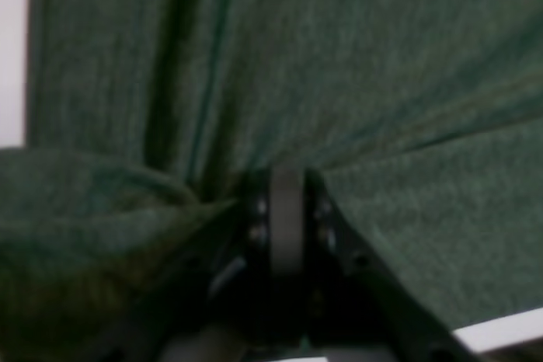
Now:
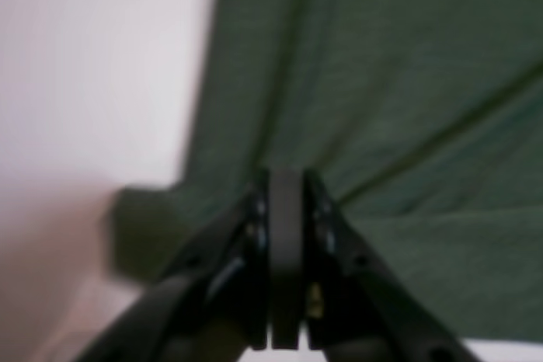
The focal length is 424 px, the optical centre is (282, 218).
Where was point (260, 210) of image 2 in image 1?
on the gripper
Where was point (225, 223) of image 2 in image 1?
on the gripper
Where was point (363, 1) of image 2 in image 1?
out of view
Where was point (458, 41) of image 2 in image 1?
out of view
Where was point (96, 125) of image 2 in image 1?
out of view
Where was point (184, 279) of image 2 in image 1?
on the gripper
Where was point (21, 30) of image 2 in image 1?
out of view
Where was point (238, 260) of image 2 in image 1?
on the gripper
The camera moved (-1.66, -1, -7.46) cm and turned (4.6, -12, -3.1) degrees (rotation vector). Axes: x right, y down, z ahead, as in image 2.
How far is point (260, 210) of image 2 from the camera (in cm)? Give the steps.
In image 1: it moves with the camera, so can't triangulate
Estimated depth ≈ 10.3 cm
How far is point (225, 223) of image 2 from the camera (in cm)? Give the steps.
In image 1: it moves with the camera, so can't triangulate
Estimated depth ≈ 9.9 cm
